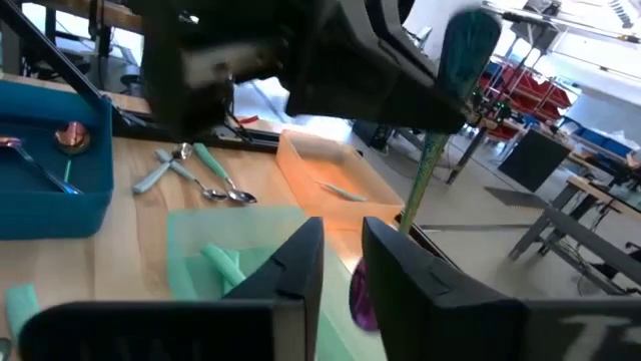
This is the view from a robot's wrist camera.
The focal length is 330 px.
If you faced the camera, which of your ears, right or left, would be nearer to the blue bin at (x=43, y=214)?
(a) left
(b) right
b
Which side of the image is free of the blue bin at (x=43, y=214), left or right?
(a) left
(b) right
b
